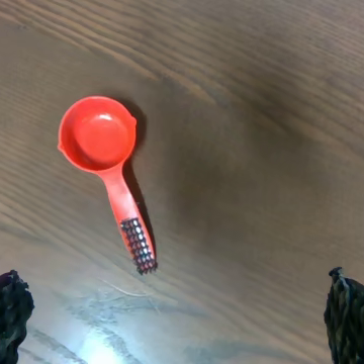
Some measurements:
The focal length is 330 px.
Advance the TCP 0.5 m along its approach direction: would it remain short of the red scoop seen at [98, 136]? Answer: Nope.
Measure the sideways offset of the red scoop seen at [98, 136] from the jaws. Give it in m. Answer: The left/right gap between the gripper fingers and the red scoop seen at [98, 136] measures 0.075 m left.
